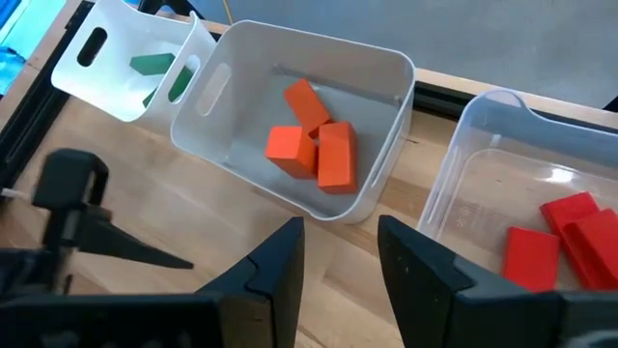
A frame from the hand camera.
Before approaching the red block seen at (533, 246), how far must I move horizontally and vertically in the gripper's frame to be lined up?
5.9 inches to the right and 2.8 inches down
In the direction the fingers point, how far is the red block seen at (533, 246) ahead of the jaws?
Roughly 3.9 inches
